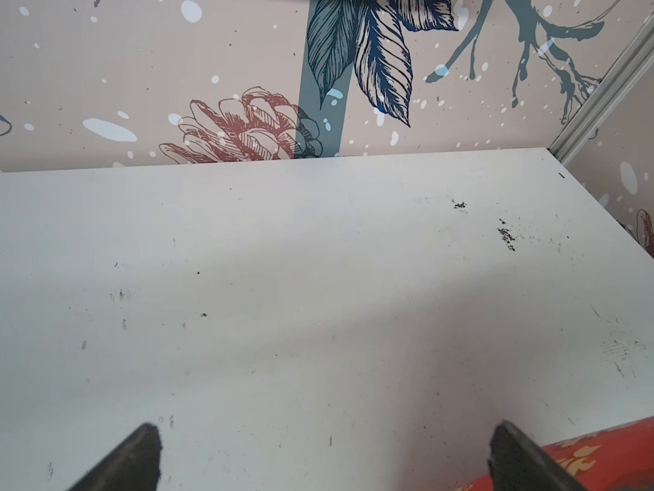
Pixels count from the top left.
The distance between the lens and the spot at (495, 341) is 18 inches.
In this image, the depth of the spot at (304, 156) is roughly 25 inches.
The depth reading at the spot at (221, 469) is 13 inches.
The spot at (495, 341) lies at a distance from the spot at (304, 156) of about 16 inches.
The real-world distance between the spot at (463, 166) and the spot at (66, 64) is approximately 26 inches.
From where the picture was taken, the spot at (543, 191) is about 27 inches away.
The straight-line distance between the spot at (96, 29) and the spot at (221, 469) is 19 inches.
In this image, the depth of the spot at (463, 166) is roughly 27 inches.
